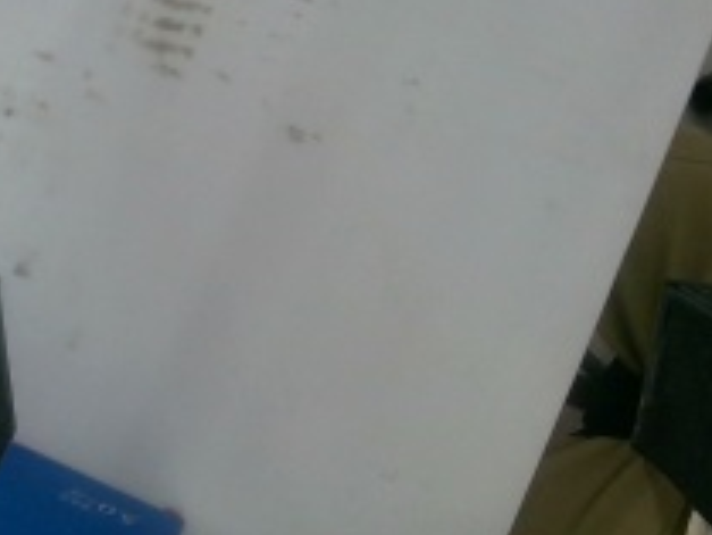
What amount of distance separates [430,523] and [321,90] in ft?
0.683

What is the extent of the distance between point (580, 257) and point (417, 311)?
0.080m

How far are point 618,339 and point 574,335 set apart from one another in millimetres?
204

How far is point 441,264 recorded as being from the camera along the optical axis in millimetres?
355

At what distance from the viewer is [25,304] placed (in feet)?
1.090

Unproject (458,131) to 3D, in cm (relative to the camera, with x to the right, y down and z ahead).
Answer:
(4.6, -6.4, 35.6)

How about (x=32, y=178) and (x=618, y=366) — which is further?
(x=618, y=366)

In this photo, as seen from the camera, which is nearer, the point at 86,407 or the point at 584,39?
the point at 86,407

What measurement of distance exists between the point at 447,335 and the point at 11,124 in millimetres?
229

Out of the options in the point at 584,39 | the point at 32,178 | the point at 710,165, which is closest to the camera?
the point at 32,178

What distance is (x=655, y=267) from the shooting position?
50.8cm

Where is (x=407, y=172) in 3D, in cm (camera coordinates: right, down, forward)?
(2.3, -4.5, 35.3)

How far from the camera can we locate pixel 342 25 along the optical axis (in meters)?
0.351

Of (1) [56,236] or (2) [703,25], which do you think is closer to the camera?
(1) [56,236]

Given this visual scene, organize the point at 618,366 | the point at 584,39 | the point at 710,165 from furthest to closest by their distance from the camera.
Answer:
the point at 618,366
the point at 710,165
the point at 584,39

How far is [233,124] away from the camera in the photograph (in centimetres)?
34.5

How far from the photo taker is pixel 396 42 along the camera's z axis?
35.4cm

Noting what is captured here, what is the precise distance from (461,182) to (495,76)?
0.052 metres

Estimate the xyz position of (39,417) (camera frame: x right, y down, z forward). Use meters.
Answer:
(-0.149, 0.071, 0.332)

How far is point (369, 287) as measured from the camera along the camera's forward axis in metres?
0.351

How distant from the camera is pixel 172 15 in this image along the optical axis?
342 mm

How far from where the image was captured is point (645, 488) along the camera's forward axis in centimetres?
51.9

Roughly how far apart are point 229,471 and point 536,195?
7.58 inches
